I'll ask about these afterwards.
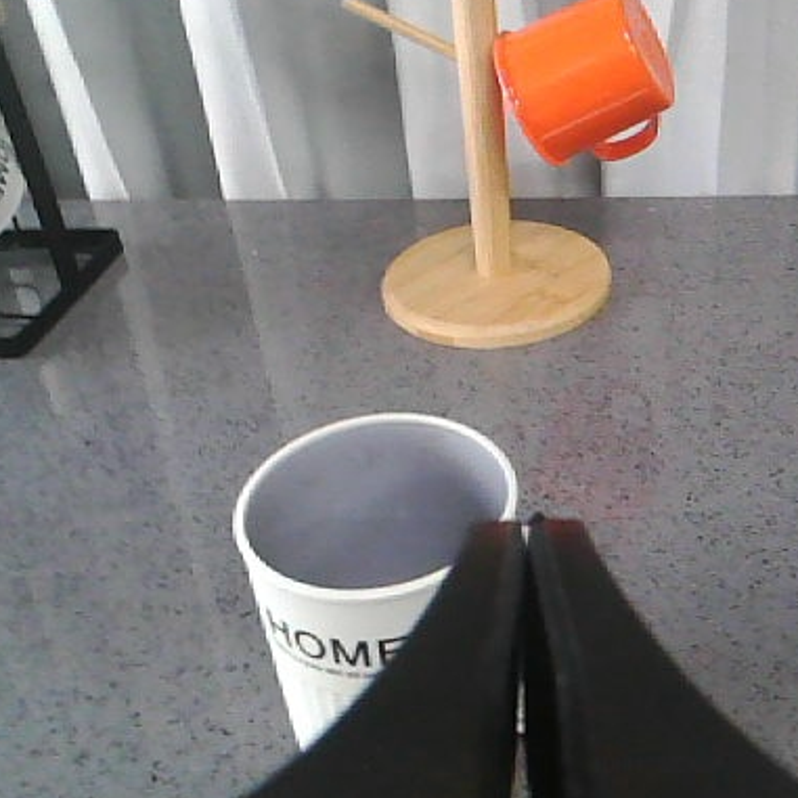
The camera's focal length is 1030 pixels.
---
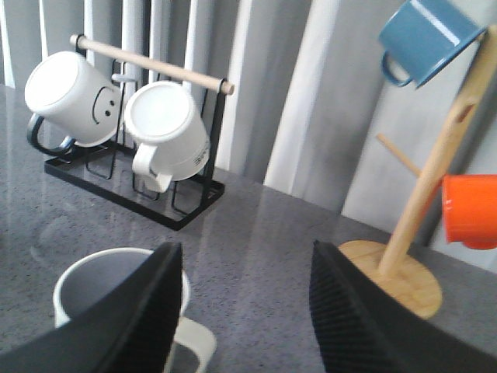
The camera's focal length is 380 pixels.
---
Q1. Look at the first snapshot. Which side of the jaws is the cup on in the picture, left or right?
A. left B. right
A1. B

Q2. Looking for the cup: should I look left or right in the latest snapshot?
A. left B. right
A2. A

